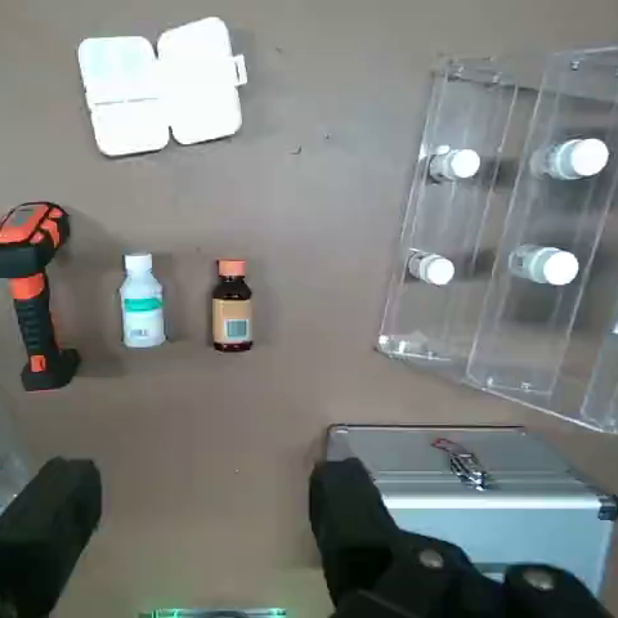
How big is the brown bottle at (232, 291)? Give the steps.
Actual span ≈ 9.7 cm
Endpoints: (232, 260), (232, 350)
Span in the image = 350 - 260 = 90 px
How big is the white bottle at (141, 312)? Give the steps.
Actual span ≈ 10.0 cm
Endpoints: (138, 253), (144, 347)
Span in the image = √((144 - 138)² + (347 - 253)²) = 94 px
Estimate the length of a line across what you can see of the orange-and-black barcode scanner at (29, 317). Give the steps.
Actual span ≈ 19.3 cm
Endpoints: (21, 205), (35, 389)
Span in the image = √((35 - 21)² + (389 - 205)²) = 185 px
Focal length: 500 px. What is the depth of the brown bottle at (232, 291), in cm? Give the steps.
Distance from the camera = focal length · actual span / span in the image = 500 · 9.7 / 90 = 53.9 cm
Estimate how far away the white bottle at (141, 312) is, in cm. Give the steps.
Distance from the camera = focal length · actual span / span in the image = 500 · 10.0 / 94 = 53.2 cm
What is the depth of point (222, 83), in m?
0.484
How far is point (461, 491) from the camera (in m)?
0.465
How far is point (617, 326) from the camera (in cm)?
42.2
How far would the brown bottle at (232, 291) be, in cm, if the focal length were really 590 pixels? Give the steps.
Distance from the camera = focal length · actual span / span in the image = 590 · 9.7 / 90 = 63.6 cm
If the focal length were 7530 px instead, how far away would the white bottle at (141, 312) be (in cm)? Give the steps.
Distance from the camera = focal length · actual span / span in the image = 7530 · 10.0 / 94 = 801.1 cm
